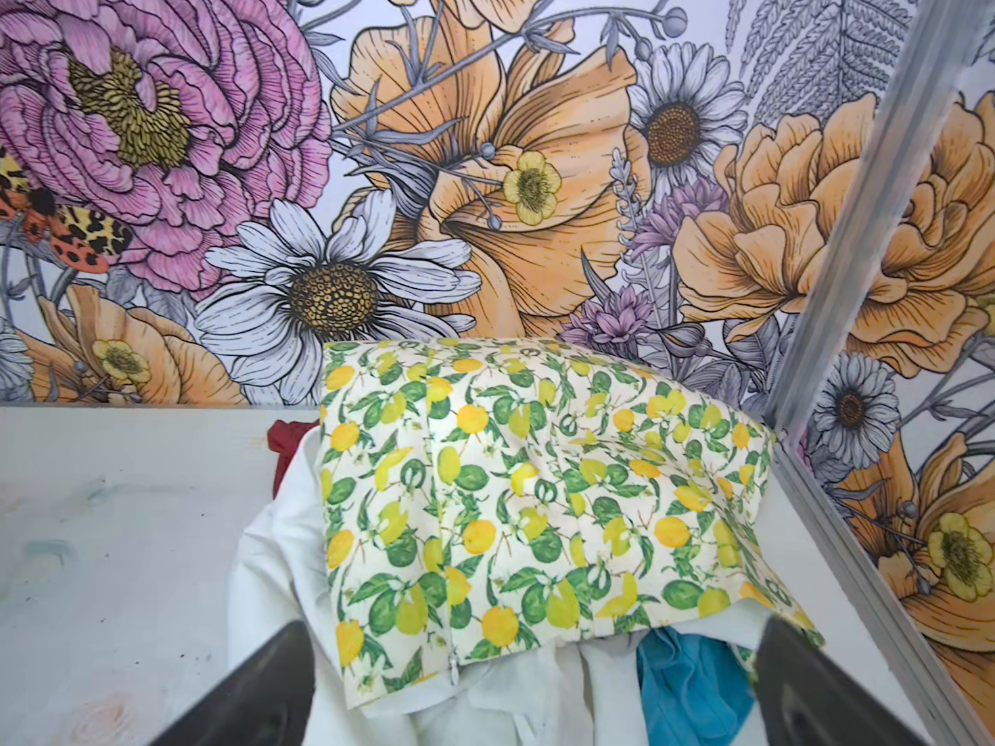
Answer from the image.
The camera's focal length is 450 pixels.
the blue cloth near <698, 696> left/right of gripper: right
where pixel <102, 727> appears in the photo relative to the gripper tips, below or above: below
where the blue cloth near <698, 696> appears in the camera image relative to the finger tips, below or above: below
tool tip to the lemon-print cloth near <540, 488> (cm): 23.0
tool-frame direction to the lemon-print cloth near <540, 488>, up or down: down
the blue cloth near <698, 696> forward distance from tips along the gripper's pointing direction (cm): 11.2
